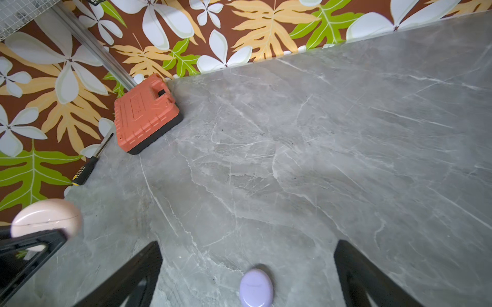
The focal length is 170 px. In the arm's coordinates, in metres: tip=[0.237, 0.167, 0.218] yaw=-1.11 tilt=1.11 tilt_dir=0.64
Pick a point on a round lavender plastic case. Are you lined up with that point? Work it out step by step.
Round lavender plastic case: pixel (255, 288)
Where the gripper would land, going straight down: (293, 272)
Gap right in the image ≈ -0.053 m
Gap up in the image ≈ -0.017 m
Image right, in the arm's axes = (cos(yaw), sin(yaw)) = (cos(-1.11), sin(-1.11)) = (0.445, -0.896)
Image up, in the arm's axes = (-sin(yaw), cos(yaw)) = (0.896, 0.445)
Move = gap right × image right + gap up × image up = -0.053 × (0.445, -0.896) + (-0.017) × (0.896, 0.445) = (-0.039, 0.040) m
Goal = tip + move = (0.237, 0.167) + (-0.039, 0.040) = (0.198, 0.207) m
Length of the move = √((-0.039)² + 0.040²) = 0.056 m
Lined up (within 0.02 m)? 0.056 ≥ 0.02, so no
